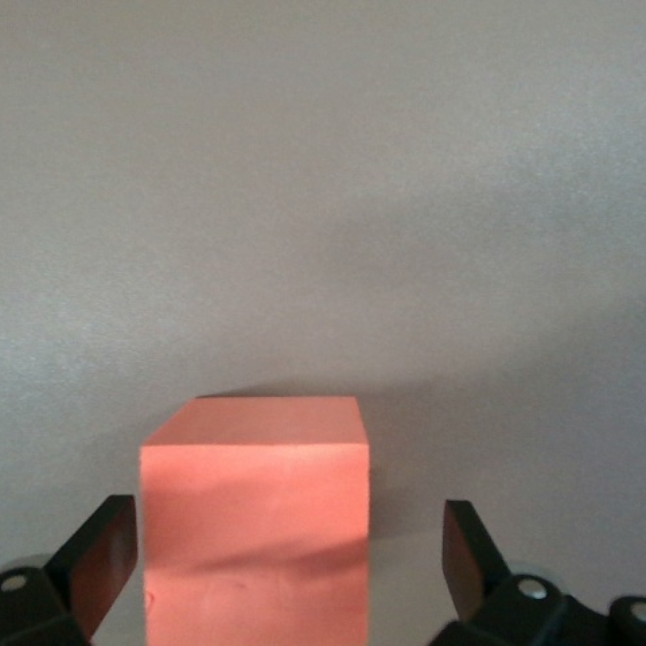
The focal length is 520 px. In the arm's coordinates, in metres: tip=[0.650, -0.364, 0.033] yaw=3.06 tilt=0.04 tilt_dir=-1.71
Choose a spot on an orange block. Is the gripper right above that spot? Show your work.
Orange block: at (256, 499)
Going straight down, the gripper lands at: (290, 526)
Error right in the image ≈ -0.007 m
Error up in the image ≈ 0.017 m
Image right, in the arm's axes = (cos(yaw), sin(yaw)) = (cos(3.06), sin(3.06)) = (-0.997, 0.082)
Image up, in the arm's axes = (-sin(yaw), cos(yaw)) = (-0.082, -0.997)
Move = error right * image right + error up * image up = -0.007 * (-0.997, 0.082) + 0.017 * (-0.082, -0.997) = (0.006, -0.018) m
Goal = tip + move = (0.650, -0.364) + (0.006, -0.018) = (0.656, -0.382) m
Length of the move = sqrt(0.006^2 + (-0.018)^2) = 0.019 m
Lined up (within 0.02 m)? 0.019 < 0.02, so yes
